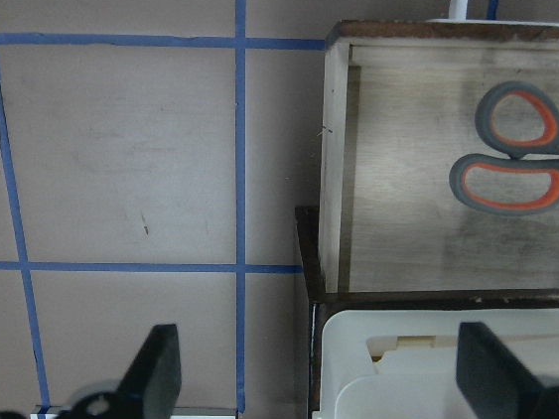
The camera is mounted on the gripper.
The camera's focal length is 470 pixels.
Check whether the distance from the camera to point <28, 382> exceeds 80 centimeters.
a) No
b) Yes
a
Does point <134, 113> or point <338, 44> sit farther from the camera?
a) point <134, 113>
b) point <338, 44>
a
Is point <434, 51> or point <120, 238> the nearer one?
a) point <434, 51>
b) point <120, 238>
a
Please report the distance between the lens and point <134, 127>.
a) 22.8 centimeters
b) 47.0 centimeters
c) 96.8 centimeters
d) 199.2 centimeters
b
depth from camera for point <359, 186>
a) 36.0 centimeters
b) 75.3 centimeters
a
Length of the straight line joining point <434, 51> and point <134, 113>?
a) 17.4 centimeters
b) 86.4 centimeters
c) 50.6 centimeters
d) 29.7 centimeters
d
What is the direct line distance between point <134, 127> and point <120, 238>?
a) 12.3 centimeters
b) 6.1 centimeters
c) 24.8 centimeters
a
